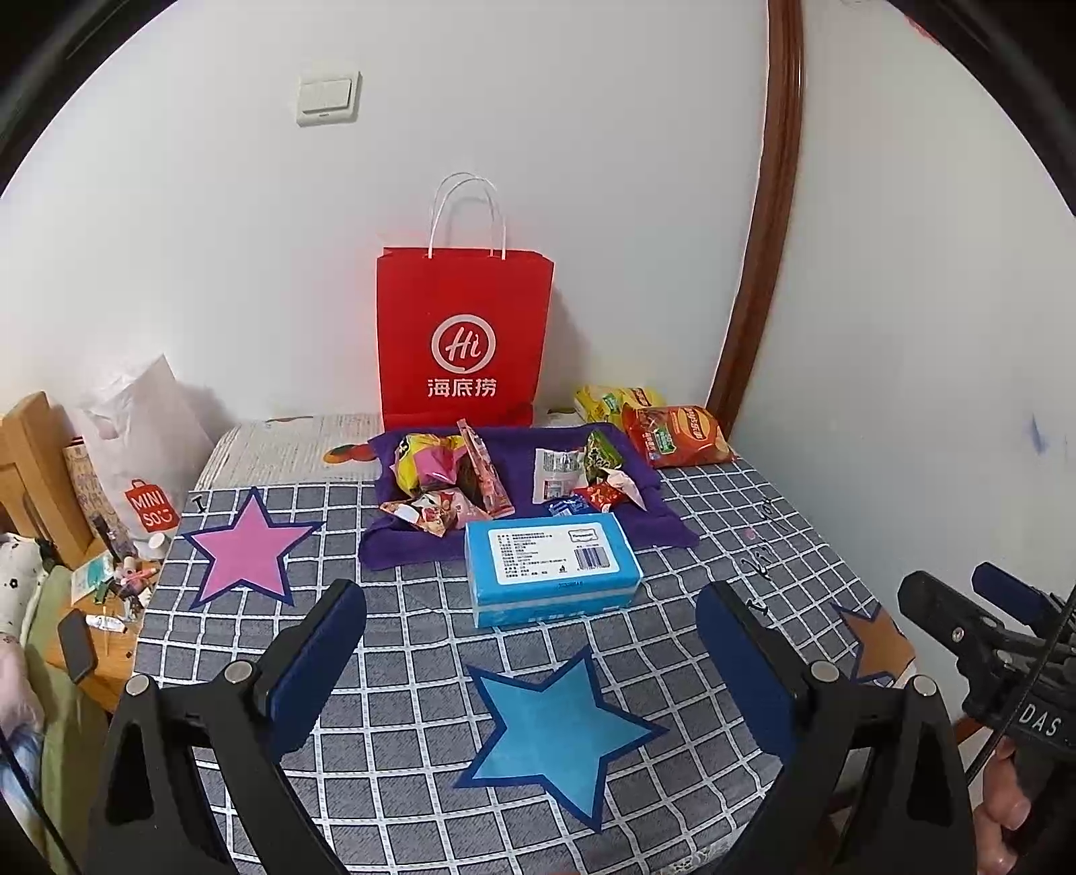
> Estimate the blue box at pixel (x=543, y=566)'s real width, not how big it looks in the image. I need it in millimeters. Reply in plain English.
Somewhere near 99 millimeters.
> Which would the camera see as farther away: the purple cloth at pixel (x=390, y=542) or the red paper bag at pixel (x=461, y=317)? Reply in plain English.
The red paper bag is the more distant one.
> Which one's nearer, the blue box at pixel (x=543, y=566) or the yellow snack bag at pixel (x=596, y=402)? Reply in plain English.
The blue box, by the look of it.
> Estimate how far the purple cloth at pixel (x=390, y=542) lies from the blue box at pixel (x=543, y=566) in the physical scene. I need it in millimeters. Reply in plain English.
Best guess: 157 millimeters.
